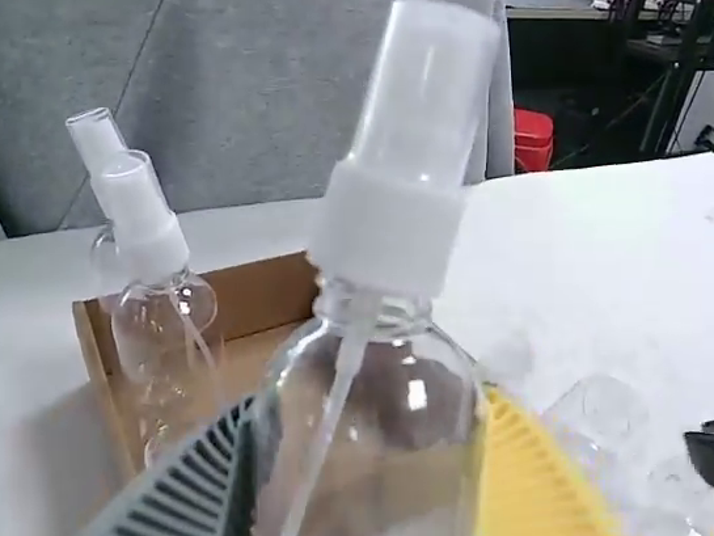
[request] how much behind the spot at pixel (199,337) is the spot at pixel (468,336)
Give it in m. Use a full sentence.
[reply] The depth gap between the spot at pixel (199,337) and the farther spot at pixel (468,336) is 0.13 meters.
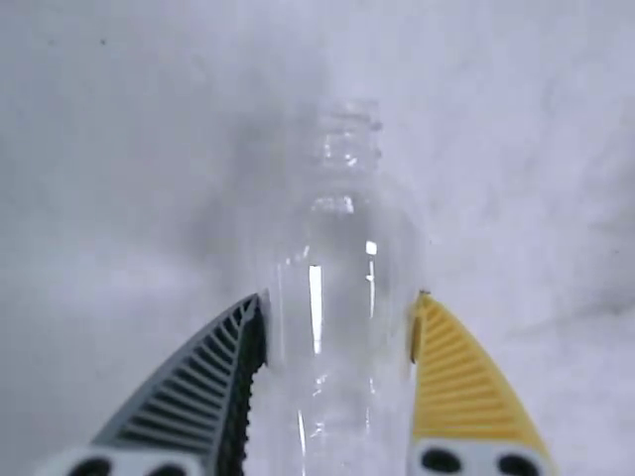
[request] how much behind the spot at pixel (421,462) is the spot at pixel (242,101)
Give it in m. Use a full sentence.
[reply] The depth gap between the spot at pixel (421,462) and the farther spot at pixel (242,101) is 0.05 meters.
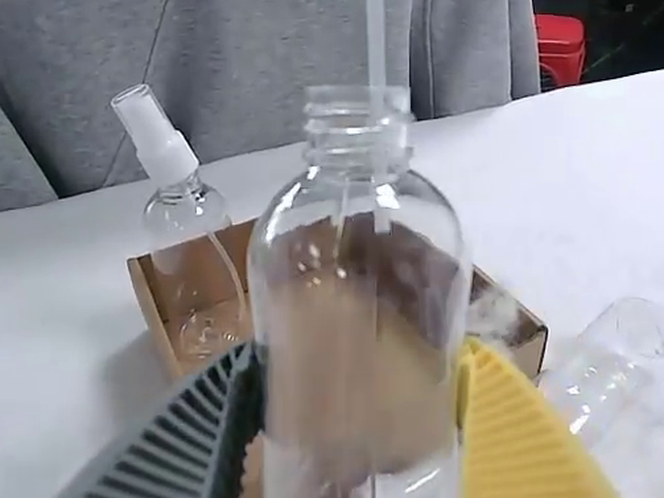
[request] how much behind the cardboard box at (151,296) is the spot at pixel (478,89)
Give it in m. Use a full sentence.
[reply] The depth gap between the cardboard box at (151,296) and the farther spot at pixel (478,89) is 0.26 meters.
